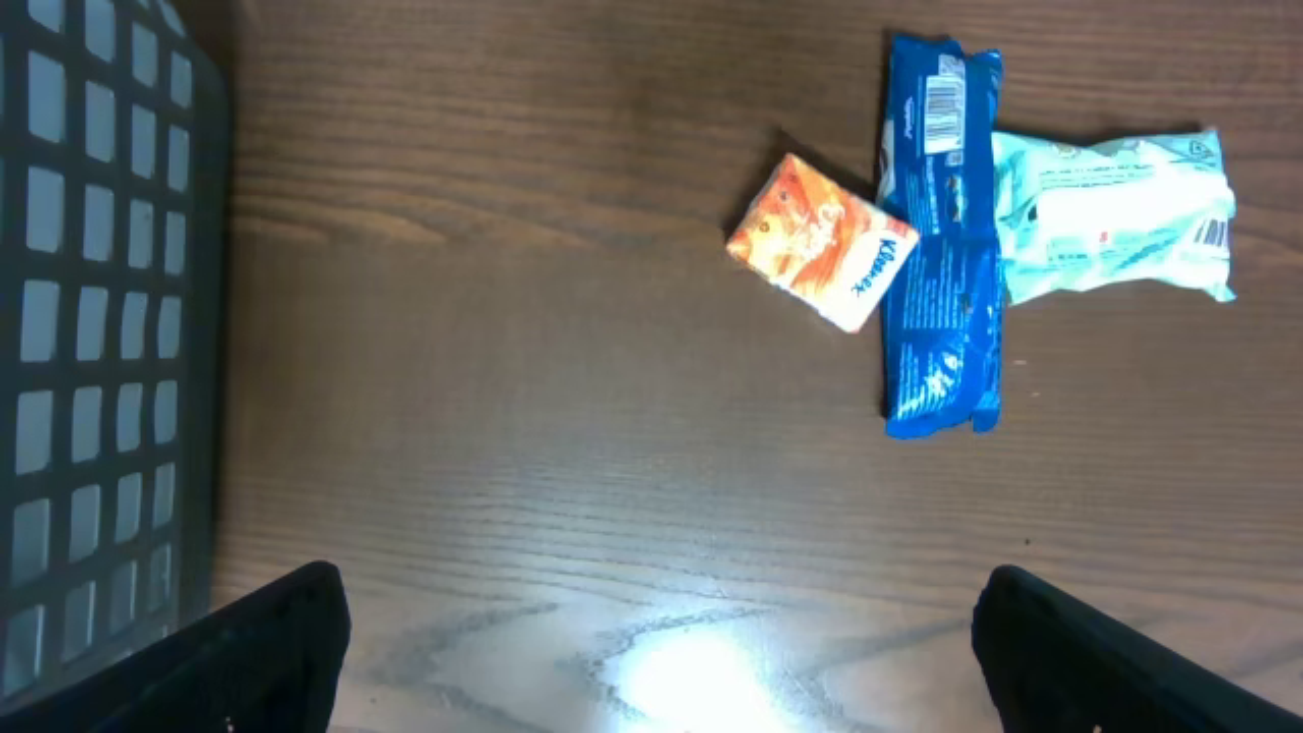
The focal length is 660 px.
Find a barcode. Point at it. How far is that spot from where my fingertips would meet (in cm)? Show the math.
Where the fingertips would meet: at (650, 602), depth ≈ 9.5 cm
Barcode: at (943, 92), depth ≈ 29.6 cm
Forward = object depth − fingertip depth = 29.6 − 9.5 = 20.1 cm
Right of the fingertips ≈ 13.0 cm
Down from the fingertips ≈ -15.8 cm
Total distance = √(forward² + right² + down²) = √(20.1² + 13.0² + (-15.8)²) = 28.7 cm
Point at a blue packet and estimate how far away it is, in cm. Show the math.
Location: (943, 304)
Opposite edges: (941, 41), (941, 428)
Apparent span = 428 − 41 = 387 px
True span ≈ 18.2 cm
Depth = focal length × true span ÷ apparent span = 660 × 18.2 ÷ 387 = 31.0 cm
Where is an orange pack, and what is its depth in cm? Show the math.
Location: (817, 237)
Opposite edges: (755, 199), (887, 284)
Apparent span = √((887 − 755)² + (284 − 199)²) = 157 px
True span ≈ 7.1 cm
Depth = focal length × true span ÷ apparent span = 660 × 7.1 ÷ 157 = 29.8 cm
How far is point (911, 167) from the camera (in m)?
0.303
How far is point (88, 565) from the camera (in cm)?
23.8
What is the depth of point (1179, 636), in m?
0.331
